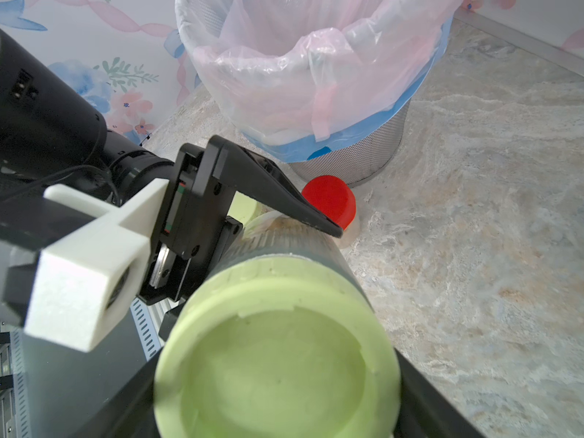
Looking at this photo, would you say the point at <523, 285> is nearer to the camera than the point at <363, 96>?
No

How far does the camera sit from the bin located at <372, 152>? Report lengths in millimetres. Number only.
348

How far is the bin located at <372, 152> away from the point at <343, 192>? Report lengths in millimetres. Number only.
86

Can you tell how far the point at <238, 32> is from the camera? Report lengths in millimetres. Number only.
273

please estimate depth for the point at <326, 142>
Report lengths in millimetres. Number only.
253

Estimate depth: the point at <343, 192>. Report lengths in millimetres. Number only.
305

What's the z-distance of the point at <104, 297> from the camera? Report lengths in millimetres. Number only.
74

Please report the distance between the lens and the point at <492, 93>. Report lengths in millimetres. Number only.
405

